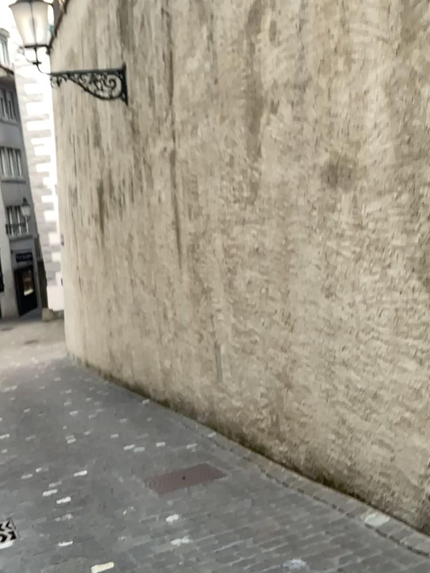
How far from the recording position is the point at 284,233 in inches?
181

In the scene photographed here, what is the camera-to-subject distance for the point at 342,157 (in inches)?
150

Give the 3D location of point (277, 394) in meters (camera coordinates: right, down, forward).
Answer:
(0.39, 0.68, 5.01)

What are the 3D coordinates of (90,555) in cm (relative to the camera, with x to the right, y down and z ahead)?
(-61, 133, 397)

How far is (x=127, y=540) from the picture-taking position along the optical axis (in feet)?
13.4

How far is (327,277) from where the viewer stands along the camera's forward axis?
412 cm

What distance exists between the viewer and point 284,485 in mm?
4734

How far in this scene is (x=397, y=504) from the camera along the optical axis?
3634 millimetres

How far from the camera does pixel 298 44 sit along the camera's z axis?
13.7 ft

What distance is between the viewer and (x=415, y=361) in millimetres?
3385

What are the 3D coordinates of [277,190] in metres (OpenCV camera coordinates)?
(0.37, -0.58, 4.64)

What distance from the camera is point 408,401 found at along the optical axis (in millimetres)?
3476
